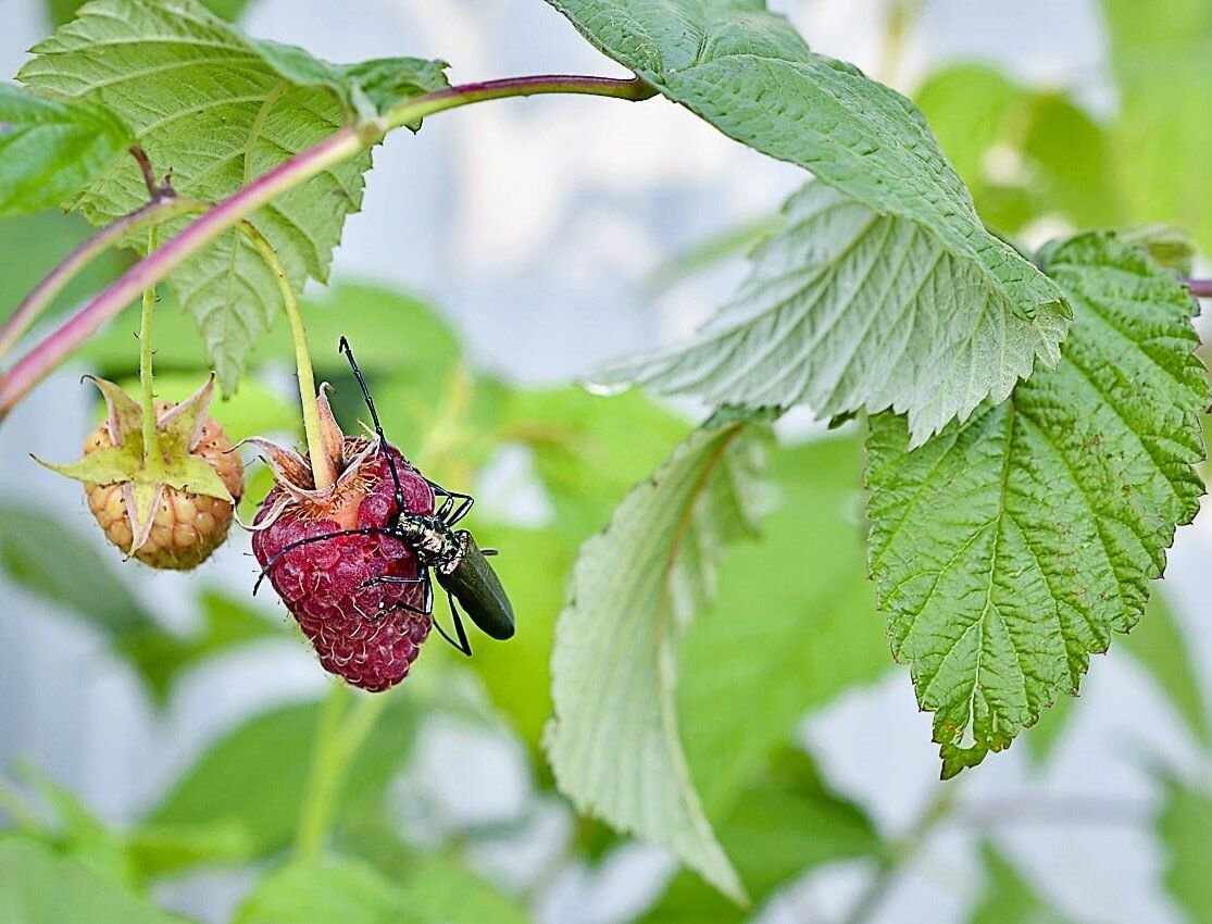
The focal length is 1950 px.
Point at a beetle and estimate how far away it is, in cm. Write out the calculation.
Pixel: (432, 550)
Endpoints: (341, 337), (499, 638)
Apparent size = √((499 - 341)² + (638 - 337)²) = 340 px
Physical size ≈ 3.2 cm
Depth = focal length × physical size / apparent size = 1950 × 3.2 / 340 = 18.4 cm
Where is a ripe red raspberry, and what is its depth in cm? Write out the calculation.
Pixel: (347, 560)
Endpoints: (325, 402), (378, 689)
Apparent size = √((378 - 325)² + (689 - 402)²) = 292 px
Physical size ≈ 2.5 cm
Depth = focal length × physical size / apparent size = 1950 × 2.5 / 292 = 16.7 cm
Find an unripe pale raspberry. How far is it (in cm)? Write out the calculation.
Pixel: (175, 506)
Endpoints: (102, 531), (242, 479)
Apparent size = √((242 - 102)² + (531 - 479)²) = 149 px
Physical size ≈ 1.3 cm
Depth = focal length × physical size / apparent size = 1950 × 1.3 / 149 = 17.0 cm
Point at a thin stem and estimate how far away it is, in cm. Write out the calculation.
Pixel: (301, 358)
Endpoints: (248, 222), (327, 486)
Apparent size = √((327 - 248)² + (486 - 222)²) = 276 px
Physical size ≈ 2.3 cm
Depth = focal length × physical size / apparent size = 1950 × 2.3 / 276 = 16.2 cm
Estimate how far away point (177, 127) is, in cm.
17.3
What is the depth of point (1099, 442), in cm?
17.5
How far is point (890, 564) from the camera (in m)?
0.172
